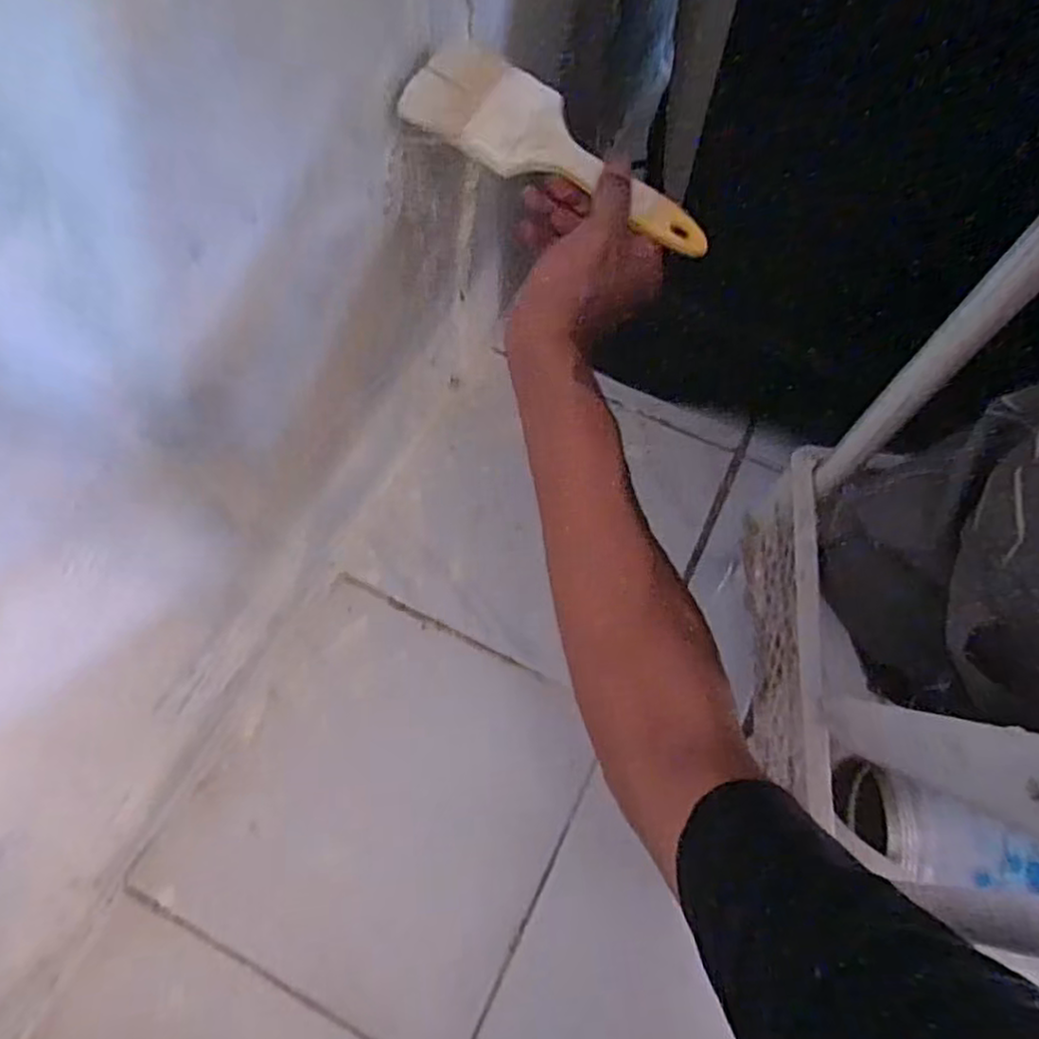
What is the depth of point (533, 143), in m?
0.418
